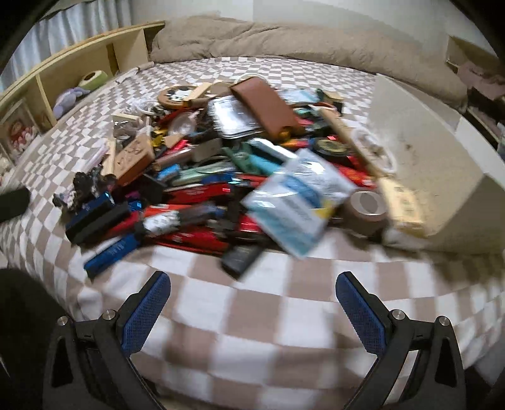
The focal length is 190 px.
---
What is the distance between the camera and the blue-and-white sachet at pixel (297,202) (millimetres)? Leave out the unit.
160

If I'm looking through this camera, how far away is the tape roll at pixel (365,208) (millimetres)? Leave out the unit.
152

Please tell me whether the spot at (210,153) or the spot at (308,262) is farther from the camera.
spot at (210,153)

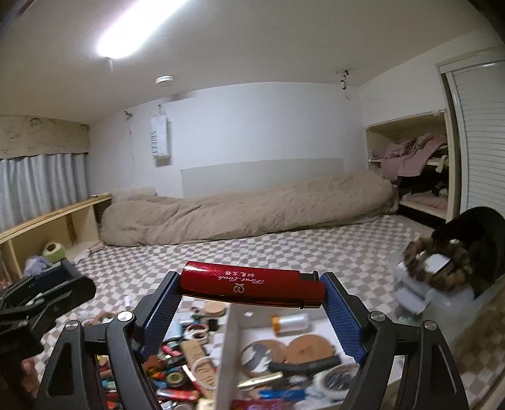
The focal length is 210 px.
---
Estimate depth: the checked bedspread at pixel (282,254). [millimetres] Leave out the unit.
843

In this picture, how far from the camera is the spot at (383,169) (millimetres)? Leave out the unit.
1096

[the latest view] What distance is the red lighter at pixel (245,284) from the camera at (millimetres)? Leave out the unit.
99

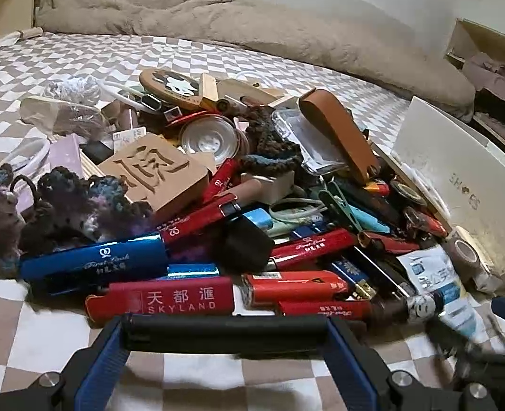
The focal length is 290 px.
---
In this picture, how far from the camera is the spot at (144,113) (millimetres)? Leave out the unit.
274

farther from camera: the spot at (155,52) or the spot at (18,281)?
spot at (155,52)

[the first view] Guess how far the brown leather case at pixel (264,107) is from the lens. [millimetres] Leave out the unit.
210

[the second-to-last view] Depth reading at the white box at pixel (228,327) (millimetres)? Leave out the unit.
331

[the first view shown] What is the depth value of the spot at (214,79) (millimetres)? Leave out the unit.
486

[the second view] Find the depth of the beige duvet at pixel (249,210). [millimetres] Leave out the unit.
1115

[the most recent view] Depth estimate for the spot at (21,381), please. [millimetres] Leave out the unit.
83

